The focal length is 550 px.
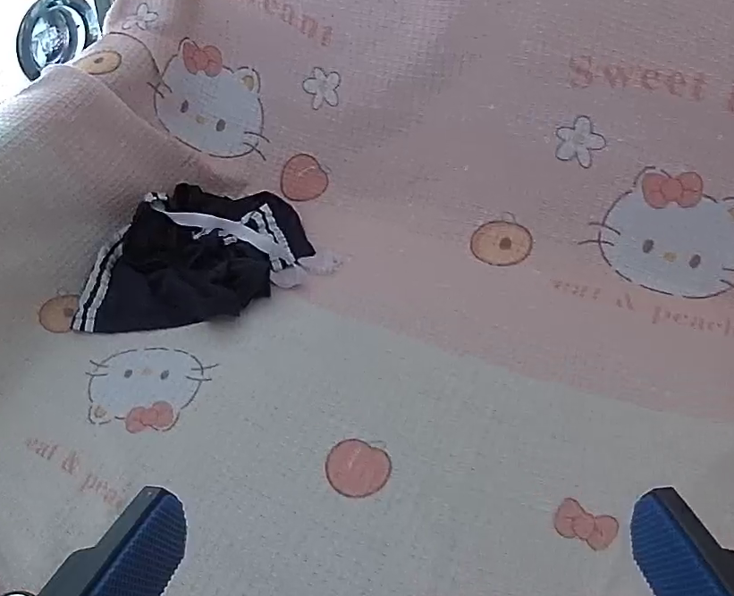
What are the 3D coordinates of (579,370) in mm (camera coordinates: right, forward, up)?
(205, 502, -68)

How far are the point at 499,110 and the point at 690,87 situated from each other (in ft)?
0.643

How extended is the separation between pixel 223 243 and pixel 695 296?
53.5 centimetres

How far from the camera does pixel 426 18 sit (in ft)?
1.663

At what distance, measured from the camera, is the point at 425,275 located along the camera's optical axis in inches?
23.80

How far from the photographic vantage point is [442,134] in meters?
0.574

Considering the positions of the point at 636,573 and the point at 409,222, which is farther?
the point at 409,222

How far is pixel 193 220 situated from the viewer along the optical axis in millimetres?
623

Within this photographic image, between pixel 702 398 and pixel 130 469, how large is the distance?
548mm

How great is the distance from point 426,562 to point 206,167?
21.98 inches

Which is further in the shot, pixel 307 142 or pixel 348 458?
pixel 307 142

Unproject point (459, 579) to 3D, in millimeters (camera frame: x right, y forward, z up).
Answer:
(67, 369, -209)

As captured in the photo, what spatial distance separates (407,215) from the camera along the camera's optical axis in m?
0.644

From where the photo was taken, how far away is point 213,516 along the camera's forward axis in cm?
41.3

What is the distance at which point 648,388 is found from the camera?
480 mm

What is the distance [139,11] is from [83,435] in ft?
1.732

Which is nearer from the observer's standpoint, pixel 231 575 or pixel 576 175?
pixel 231 575

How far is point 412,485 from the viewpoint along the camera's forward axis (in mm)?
431

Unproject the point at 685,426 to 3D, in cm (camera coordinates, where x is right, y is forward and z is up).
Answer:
(29.8, 44.6, -11.7)

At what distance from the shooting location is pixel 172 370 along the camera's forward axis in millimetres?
527

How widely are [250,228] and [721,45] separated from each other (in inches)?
22.16
